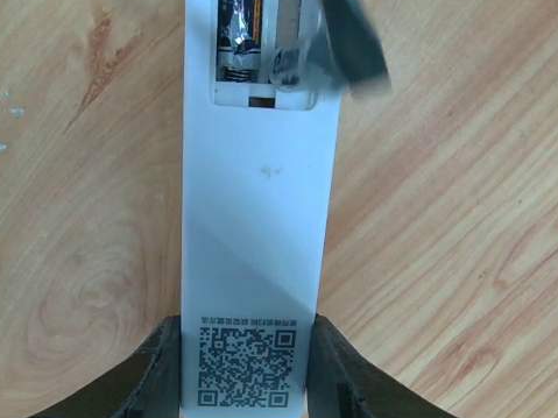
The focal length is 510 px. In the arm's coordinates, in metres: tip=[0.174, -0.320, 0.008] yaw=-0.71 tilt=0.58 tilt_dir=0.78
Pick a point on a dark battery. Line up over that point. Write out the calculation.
Dark battery: at (247, 42)
Where the gripper would land: (246, 324)
Error right in the picture ≈ -0.001 m
Error up in the picture ≈ 0.075 m
Picture right, in the arm's axes = (cos(yaw), sin(yaw)) = (cos(-0.71), sin(-0.71)) = (0.758, -0.652)
Picture up, in the arm's axes = (-sin(yaw), cos(yaw)) = (0.652, 0.758)
Move = error right * picture right + error up * picture up = -0.001 * (0.758, -0.652) + 0.075 * (0.652, 0.758) = (0.048, 0.058) m
Target = tip + move = (0.174, -0.320) + (0.048, 0.058) = (0.222, -0.262) m
Distance to move = sqrt(0.048^2 + 0.058^2) = 0.075 m
Lined up before the move (within 0.02 m)? 0.075 >= 0.02, so no
